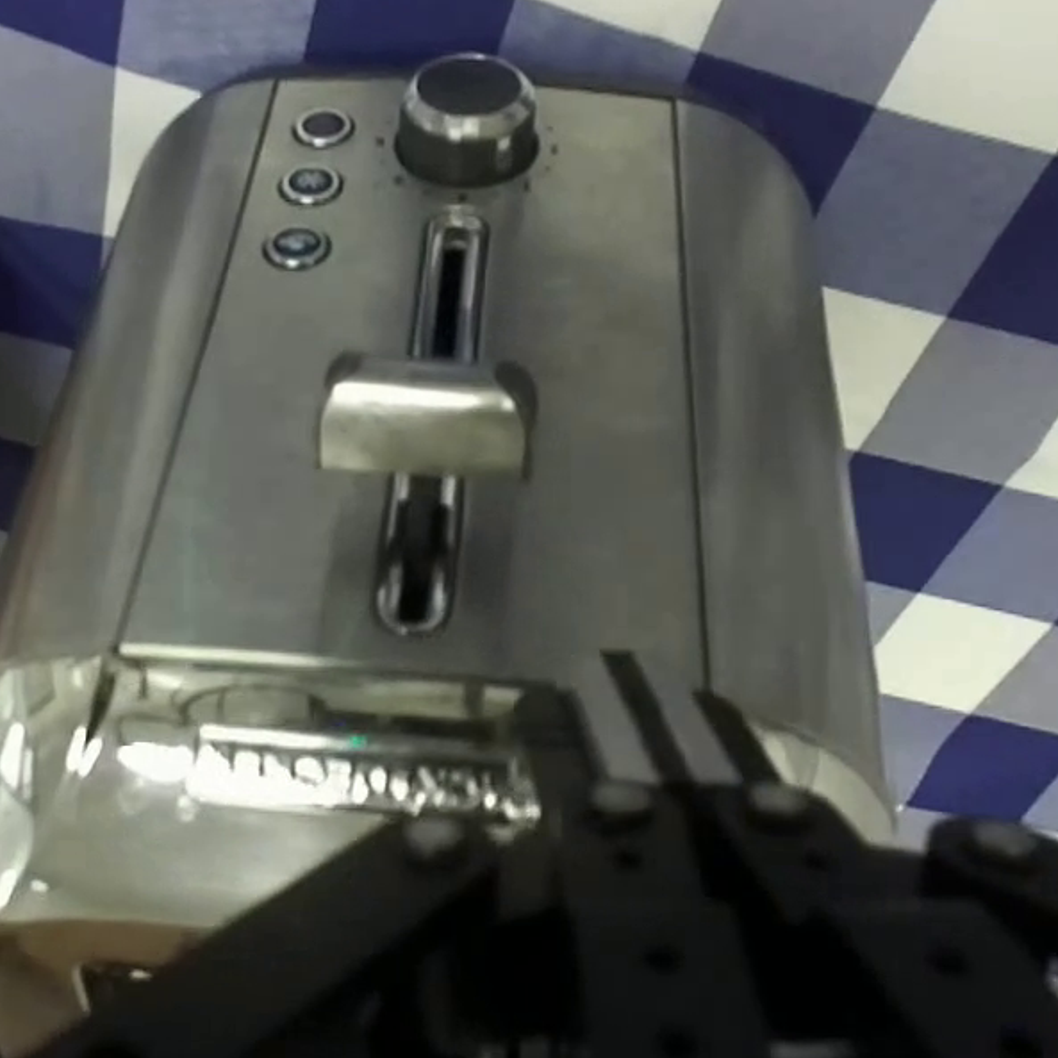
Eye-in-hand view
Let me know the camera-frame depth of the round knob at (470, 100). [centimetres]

Around 24.0 centimetres.

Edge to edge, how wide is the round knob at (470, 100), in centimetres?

Around 2.4 centimetres.

